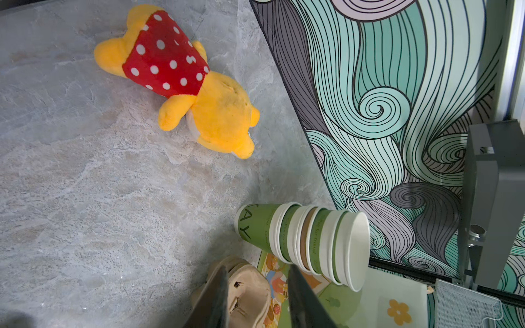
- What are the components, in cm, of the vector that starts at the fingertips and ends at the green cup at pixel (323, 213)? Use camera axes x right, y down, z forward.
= (9.0, 0.7, 15.8)
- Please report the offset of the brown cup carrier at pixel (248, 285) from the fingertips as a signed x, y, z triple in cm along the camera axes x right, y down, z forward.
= (-1.4, 11.9, 19.4)
